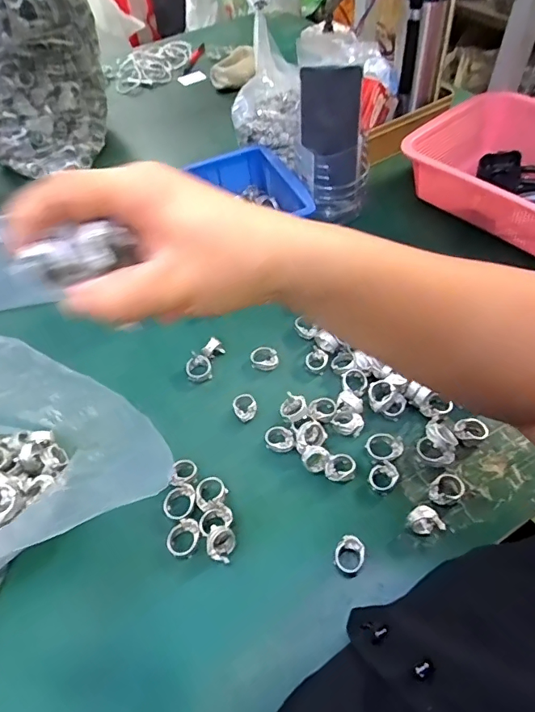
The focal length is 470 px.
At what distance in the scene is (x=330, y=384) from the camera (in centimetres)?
48.1

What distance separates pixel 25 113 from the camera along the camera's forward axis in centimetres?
71.0

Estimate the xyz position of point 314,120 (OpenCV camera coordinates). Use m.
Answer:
(0.058, -0.290, 0.581)

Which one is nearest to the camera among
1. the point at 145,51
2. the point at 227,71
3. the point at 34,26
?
the point at 34,26

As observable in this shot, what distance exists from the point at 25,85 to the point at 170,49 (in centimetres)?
41.7

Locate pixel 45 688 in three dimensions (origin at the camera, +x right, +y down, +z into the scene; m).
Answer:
(-0.168, 0.253, 0.353)

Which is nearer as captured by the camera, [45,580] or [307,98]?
[45,580]

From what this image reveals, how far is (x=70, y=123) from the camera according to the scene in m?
0.749

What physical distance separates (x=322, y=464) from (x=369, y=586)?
106mm

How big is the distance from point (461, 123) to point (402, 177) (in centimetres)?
9.6

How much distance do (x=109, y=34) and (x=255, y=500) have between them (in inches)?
97.68

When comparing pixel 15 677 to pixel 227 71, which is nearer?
pixel 15 677

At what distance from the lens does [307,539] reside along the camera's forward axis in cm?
40.2

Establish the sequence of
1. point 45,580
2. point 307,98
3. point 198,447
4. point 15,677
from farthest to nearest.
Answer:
1. point 307,98
2. point 198,447
3. point 45,580
4. point 15,677

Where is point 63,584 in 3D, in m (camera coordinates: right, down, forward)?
(-0.173, 0.194, 0.395)

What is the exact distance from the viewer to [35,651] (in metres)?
0.365

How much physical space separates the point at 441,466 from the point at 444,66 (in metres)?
1.977

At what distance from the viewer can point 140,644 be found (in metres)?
0.376

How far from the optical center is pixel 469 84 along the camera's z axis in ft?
5.872

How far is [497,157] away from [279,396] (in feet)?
1.444

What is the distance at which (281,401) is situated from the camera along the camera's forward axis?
47.7cm

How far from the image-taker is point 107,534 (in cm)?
41.4
